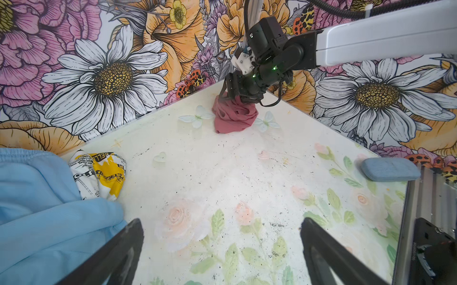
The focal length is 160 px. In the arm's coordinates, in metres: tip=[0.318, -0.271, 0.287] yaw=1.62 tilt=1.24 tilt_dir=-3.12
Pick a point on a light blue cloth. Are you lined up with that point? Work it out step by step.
Light blue cloth: pixel (56, 228)
Spot straight below the gripper: (210, 280)
Gap right in the image ≈ -0.225 m
Gap up in the image ≈ 0.046 m
Image right, in the arm's axes = (cos(yaw), sin(yaw)) = (cos(1.62), sin(1.62)) = (-0.049, 0.999)
Image up, in the arm's axes = (-sin(yaw), cos(yaw)) = (-0.999, -0.049)
Move = gap right · image right + gap up · image up = -0.225 · (-0.049, 0.999) + 0.046 · (-0.999, -0.049) = (-0.035, -0.227) m
New position = tip + move = (0.318, -0.271) + (-0.035, -0.227) = (0.283, -0.498) m
Distance to move = √((-0.035)² + (-0.227)²) = 0.230 m
Lined up (within 0.02 m)? 0.230 ≥ 0.02, so no
